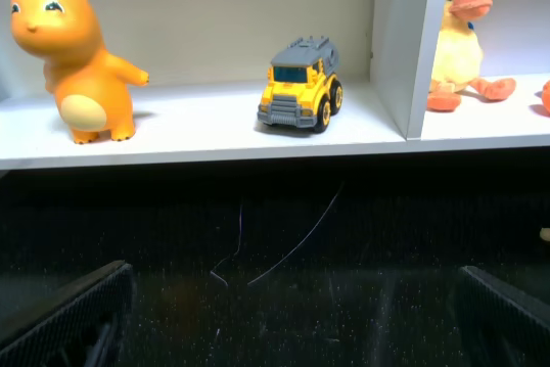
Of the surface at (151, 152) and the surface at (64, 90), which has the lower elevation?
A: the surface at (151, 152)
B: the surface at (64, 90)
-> A
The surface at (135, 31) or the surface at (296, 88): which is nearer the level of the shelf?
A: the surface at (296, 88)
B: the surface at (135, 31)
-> A
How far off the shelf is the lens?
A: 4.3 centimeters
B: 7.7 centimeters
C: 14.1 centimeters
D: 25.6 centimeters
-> C
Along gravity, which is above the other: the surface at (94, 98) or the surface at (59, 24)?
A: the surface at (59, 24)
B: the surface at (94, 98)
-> A
